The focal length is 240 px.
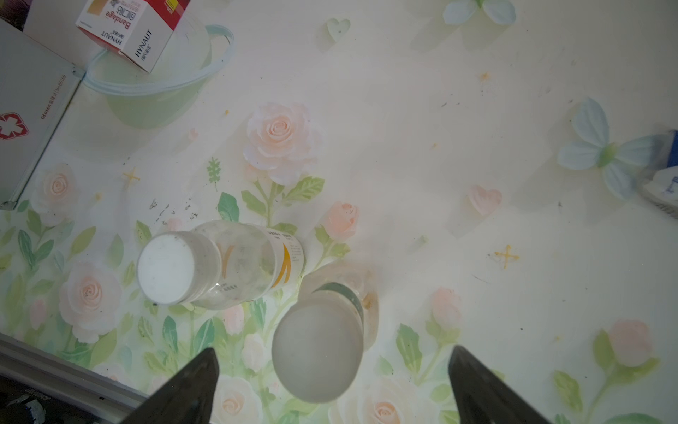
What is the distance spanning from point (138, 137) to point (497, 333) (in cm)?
56.1

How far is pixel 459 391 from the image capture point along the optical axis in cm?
8.5

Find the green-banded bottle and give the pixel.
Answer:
(349, 279)

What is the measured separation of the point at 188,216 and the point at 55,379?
1.022 feet

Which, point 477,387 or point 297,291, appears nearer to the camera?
point 477,387

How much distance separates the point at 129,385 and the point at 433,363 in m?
0.417

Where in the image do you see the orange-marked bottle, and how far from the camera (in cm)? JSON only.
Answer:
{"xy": [253, 264], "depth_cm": 18.4}

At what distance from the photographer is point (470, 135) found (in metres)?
0.298

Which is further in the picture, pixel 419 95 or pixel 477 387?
pixel 419 95

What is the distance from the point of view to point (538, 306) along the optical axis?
0.884ft

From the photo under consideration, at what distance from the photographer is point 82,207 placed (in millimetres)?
376

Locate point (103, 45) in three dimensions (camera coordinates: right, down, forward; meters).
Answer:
(-0.354, -0.254, 0.367)

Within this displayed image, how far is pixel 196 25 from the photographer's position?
376 millimetres

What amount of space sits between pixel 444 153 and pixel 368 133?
0.328 ft

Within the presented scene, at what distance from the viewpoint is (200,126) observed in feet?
1.174

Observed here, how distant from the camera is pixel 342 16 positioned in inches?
13.39

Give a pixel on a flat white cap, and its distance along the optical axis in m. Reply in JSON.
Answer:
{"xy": [167, 273], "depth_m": 0.135}

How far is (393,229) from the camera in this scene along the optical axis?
0.301 metres

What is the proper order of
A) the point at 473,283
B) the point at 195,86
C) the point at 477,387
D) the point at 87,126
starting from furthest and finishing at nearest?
the point at 87,126 > the point at 195,86 > the point at 473,283 > the point at 477,387

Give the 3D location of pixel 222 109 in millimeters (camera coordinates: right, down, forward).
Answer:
(-164, -156, 355)
